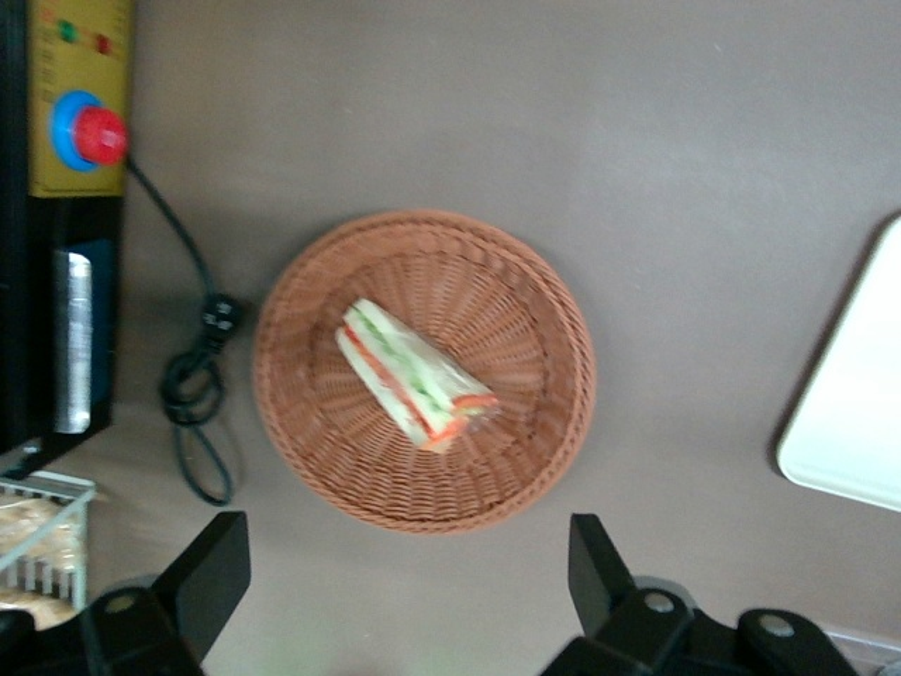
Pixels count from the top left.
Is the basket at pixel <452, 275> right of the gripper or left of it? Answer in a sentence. Compared with the jaws, the basket at pixel <452, 275> is off to the right.
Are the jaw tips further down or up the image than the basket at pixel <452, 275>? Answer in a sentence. In the image, the jaw tips appear further down.
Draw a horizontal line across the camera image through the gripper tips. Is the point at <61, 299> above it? Yep.
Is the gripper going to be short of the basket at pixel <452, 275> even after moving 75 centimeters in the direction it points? nope
